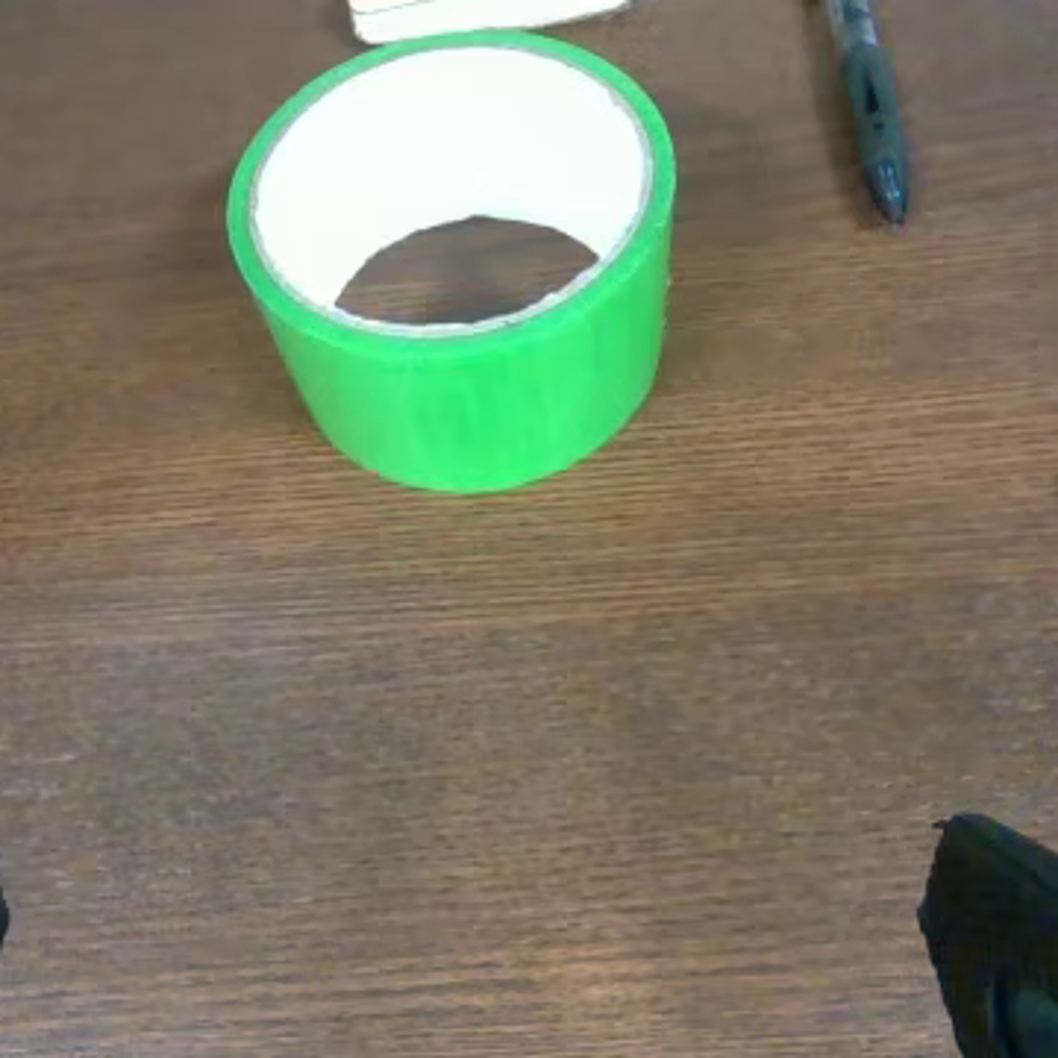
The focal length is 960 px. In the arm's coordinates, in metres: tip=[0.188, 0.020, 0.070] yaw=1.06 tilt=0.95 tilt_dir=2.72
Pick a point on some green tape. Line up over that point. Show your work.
Green tape: pixel (462, 127)
Going straight down, the gripper lands at: (529, 940)
Gap right in the image ~ -0.010 m
Gap up in the image ~ 0.173 m
Image right, in the arm's axes = (cos(yaw), sin(yaw)) = (cos(1.06), sin(1.06)) = (0.489, 0.872)
Image up, in the arm's axes = (-sin(yaw), cos(yaw)) = (-0.872, 0.489)
Move = gap right * image right + gap up * image up = -0.010 * (0.489, 0.872) + 0.173 * (-0.872, 0.489) = (-0.156, 0.076) m
New position = tip + move = (0.188, 0.020) + (-0.156, 0.076) = (0.032, 0.096) m
Length of the move = sqrt((-0.156)**2 + 0.076**2) = 0.174 m
Already lined up (within 0.02 m)? 0.174 >= 0.02, so no
